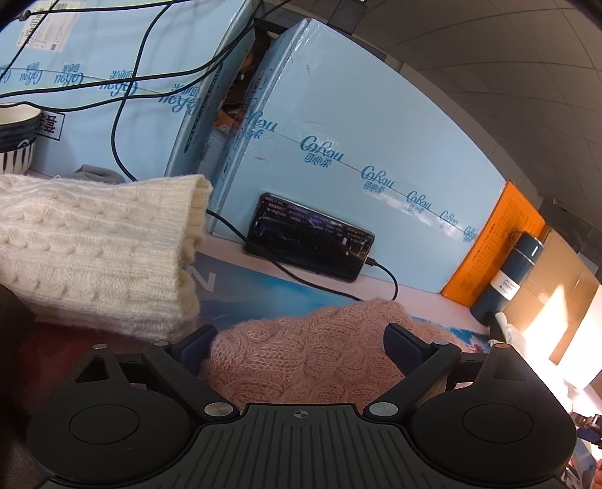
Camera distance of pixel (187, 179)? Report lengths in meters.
0.187 m.
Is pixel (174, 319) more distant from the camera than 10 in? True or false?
False.
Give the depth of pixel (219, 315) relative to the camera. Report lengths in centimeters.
20.8 cm.
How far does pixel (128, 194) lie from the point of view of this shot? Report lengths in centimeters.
16.0 cm.
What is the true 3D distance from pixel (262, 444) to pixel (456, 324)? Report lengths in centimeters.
47.4 cm.
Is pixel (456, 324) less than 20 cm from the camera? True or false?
False.
